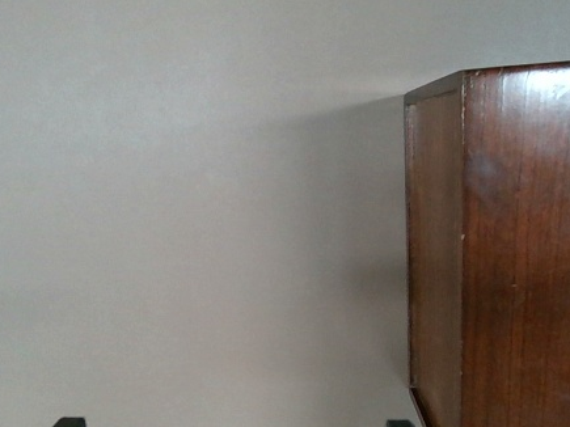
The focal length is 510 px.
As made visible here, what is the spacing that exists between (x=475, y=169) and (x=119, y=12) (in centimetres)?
41.5

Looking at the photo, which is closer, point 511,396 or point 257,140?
point 511,396

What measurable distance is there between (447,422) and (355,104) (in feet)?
1.090

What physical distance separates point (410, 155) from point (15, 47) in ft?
1.482

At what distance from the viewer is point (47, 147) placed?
22.99 inches

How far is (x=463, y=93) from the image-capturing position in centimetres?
35.2

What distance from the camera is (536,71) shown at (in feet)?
1.141

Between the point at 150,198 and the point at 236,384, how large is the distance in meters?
0.251

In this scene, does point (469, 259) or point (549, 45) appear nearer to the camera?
point (469, 259)

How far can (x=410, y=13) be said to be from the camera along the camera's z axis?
0.547 meters

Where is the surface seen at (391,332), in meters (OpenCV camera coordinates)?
(0.125, 0.141, 0.596)

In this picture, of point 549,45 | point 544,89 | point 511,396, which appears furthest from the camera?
point 549,45

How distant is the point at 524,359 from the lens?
14.83 inches

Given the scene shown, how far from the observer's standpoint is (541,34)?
21.44 inches

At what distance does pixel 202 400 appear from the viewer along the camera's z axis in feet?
2.036

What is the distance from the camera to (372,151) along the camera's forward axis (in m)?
0.569

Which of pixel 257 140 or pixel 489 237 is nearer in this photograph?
pixel 489 237

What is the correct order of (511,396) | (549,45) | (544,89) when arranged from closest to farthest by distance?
(544,89) → (511,396) → (549,45)

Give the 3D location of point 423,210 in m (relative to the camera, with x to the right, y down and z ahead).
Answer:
(0.133, -0.002, 0.494)

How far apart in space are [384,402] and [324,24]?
44.2 cm

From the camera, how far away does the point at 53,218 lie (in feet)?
1.953

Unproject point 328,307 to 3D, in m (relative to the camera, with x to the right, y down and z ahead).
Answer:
(0.051, 0.111, 0.596)

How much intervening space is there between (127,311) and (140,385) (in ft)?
0.328
